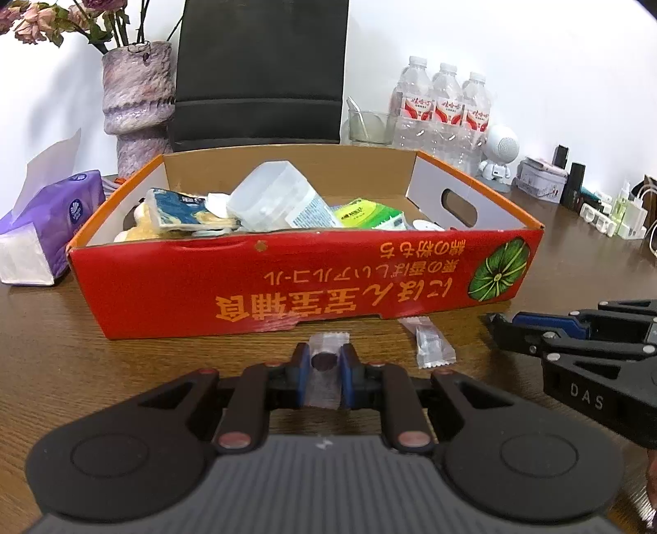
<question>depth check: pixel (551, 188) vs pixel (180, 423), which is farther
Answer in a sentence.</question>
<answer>Pixel (551, 188) sits farther back.</answer>
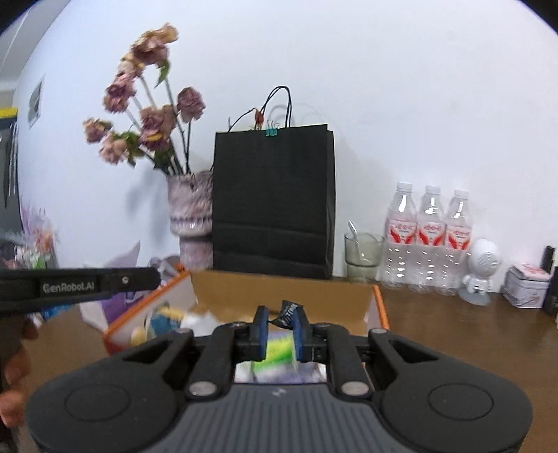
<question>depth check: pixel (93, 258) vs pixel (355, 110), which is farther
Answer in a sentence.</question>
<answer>Pixel (93, 258) sits farther back.</answer>
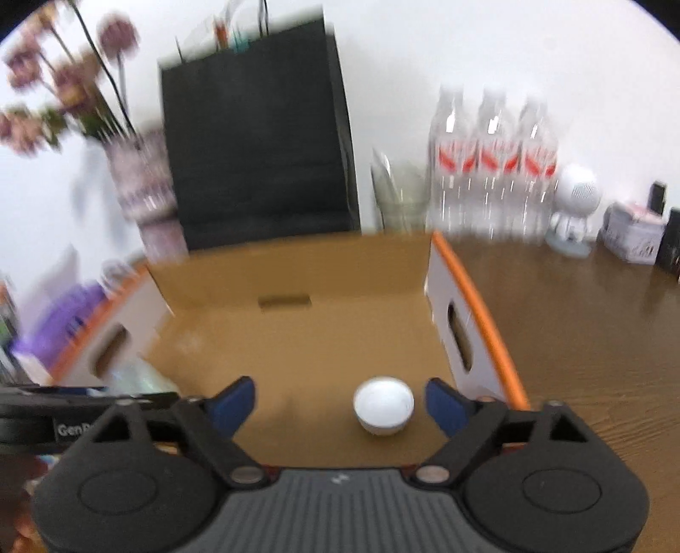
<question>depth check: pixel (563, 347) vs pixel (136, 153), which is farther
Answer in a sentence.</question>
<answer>Pixel (136, 153) sits farther back.</answer>
